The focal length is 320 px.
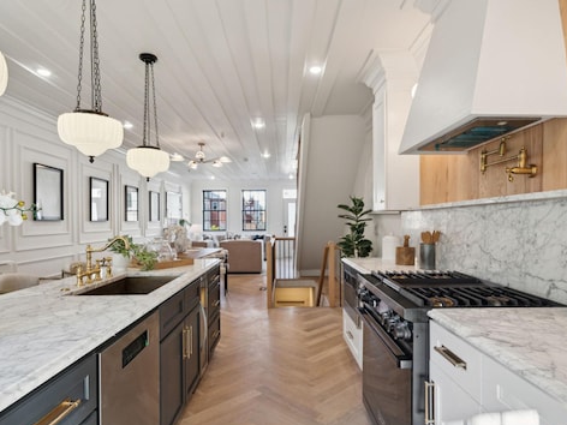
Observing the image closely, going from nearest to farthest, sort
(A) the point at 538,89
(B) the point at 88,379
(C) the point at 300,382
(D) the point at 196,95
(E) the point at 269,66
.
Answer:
(B) the point at 88,379 → (A) the point at 538,89 → (C) the point at 300,382 → (E) the point at 269,66 → (D) the point at 196,95

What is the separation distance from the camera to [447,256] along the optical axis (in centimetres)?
234

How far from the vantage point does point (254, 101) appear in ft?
13.7

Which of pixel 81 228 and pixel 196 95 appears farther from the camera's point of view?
pixel 81 228

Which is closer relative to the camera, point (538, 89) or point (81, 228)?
point (538, 89)

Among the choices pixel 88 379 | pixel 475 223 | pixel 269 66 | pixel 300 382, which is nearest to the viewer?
pixel 88 379

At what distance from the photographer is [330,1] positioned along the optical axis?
2226 millimetres

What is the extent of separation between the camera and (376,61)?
2922mm

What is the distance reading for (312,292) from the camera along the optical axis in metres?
5.85

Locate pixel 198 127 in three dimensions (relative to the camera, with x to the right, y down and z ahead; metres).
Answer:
(-1.41, -1.40, 5.39)

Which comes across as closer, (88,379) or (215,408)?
(88,379)

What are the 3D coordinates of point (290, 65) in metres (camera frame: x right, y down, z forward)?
(0.07, -1.44, 3.18)

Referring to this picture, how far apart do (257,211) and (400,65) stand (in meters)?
9.66

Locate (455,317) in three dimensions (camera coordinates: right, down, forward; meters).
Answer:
(0.66, 0.40, 1.20)

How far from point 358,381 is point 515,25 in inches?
98.7

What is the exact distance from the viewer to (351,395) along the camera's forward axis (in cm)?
238

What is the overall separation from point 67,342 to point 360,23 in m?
2.65

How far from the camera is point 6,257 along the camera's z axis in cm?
406

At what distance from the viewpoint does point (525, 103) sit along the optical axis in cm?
136

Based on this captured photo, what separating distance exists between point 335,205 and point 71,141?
413 cm

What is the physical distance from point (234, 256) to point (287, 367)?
5094 mm

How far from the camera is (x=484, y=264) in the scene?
6.29ft

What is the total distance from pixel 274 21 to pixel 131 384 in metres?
2.54
